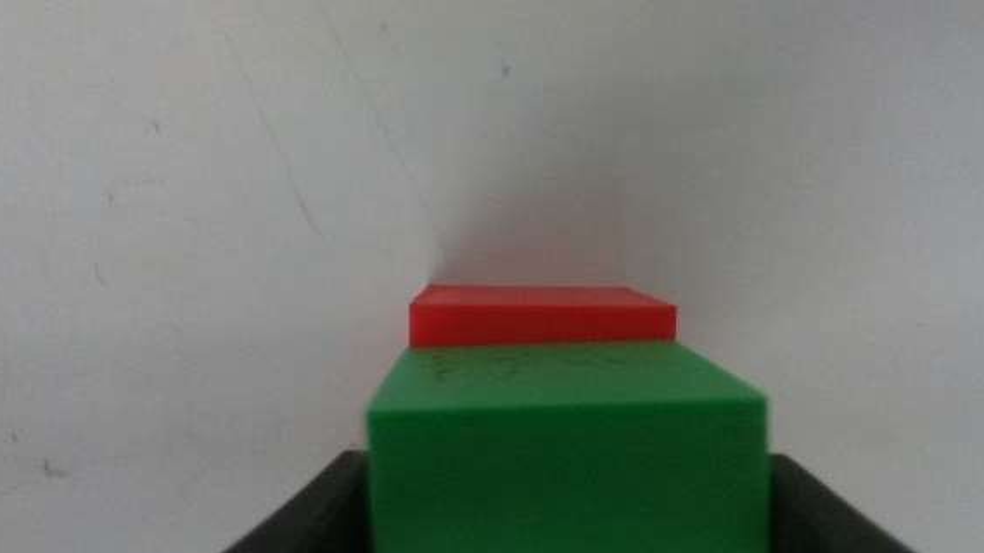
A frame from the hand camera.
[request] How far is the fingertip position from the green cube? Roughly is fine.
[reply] Distance from the fingertips to the green cube: 27 mm.
